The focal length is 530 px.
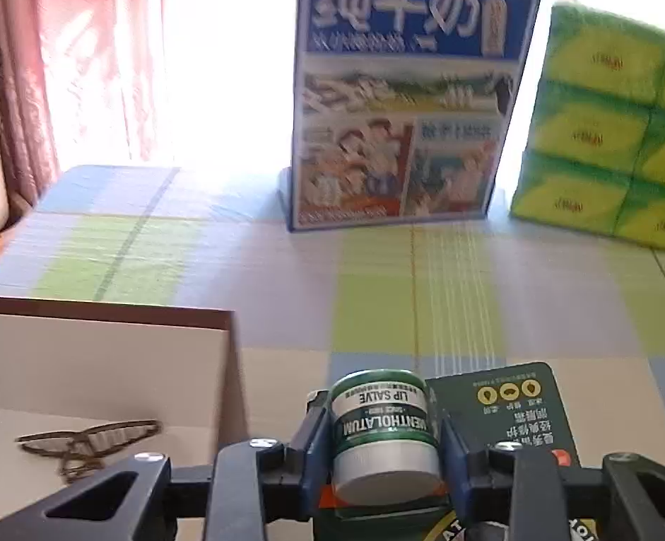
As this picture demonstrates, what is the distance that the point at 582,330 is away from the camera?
17.56 inches

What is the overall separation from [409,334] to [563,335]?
0.14 metres

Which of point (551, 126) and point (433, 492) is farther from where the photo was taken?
point (551, 126)

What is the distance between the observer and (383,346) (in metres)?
0.42

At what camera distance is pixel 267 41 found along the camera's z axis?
4.885 ft

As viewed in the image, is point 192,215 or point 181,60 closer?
point 192,215

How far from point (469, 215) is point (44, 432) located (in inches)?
18.52

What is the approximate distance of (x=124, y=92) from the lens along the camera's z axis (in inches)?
54.50

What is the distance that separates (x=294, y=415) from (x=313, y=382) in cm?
3.4

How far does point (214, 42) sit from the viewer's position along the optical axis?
144.1 cm

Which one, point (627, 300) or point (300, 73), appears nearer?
point (300, 73)

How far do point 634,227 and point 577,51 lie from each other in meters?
0.22

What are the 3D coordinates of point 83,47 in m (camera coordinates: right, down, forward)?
(-0.724, -0.633, 1.287)

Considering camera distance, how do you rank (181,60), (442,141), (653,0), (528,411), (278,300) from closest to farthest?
1. (528,411)
2. (278,300)
3. (442,141)
4. (653,0)
5. (181,60)

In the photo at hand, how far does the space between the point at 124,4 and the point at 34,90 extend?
0.36 meters

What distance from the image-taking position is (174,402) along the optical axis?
1.087ft

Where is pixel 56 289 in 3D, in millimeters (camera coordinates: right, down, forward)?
(-265, 16, 454)

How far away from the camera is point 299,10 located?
391mm

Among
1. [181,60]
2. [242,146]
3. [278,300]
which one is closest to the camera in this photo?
[278,300]

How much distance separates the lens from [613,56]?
447 mm

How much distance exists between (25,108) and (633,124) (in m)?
1.52

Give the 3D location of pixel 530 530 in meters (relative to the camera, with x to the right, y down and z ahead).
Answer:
(0.028, 0.038, 0.066)

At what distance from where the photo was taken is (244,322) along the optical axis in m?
0.44
